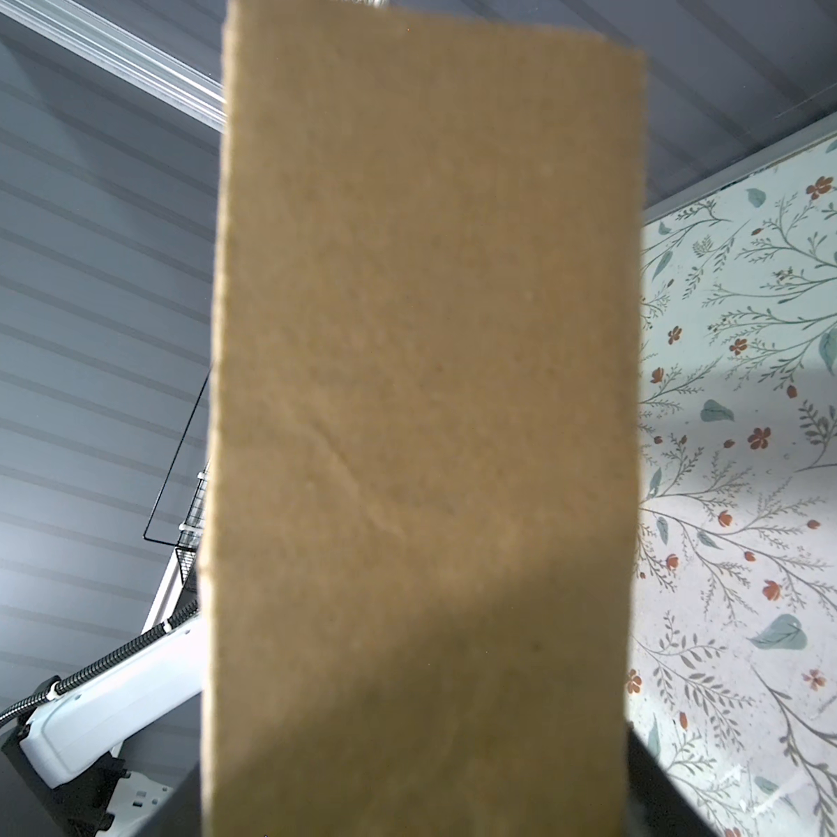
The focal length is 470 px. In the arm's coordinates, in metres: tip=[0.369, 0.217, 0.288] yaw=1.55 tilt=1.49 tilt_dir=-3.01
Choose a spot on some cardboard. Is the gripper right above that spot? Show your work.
Cardboard: pixel (380, 236)
Going straight down, the gripper lands: right of the image
Offset right in the image ≈ 0.067 m (as if seen from straight overhead; perspective puts the point's pixel left of the landing spot)
Offset up in the image ≈ 0.008 m
Image right, in the arm's axes = (cos(yaw), sin(yaw)) = (cos(1.55), sin(1.55)) = (0.021, 1.000)
Image up, in the arm's axes = (-sin(yaw), cos(yaw)) = (-1.000, 0.021)
Move = offset right × image right + offset up × image up = 0.067 × (0.021, 1.000) + 0.008 × (-1.000, 0.021) = (-0.007, 0.067) m
Target = tip + move = (0.369, 0.217) + (-0.007, 0.067) = (0.362, 0.284) m
Length of the move = √((-0.007)² + 0.067²) = 0.067 m
Lined up (within 0.02 m)? 0.067 ≥ 0.02, so no
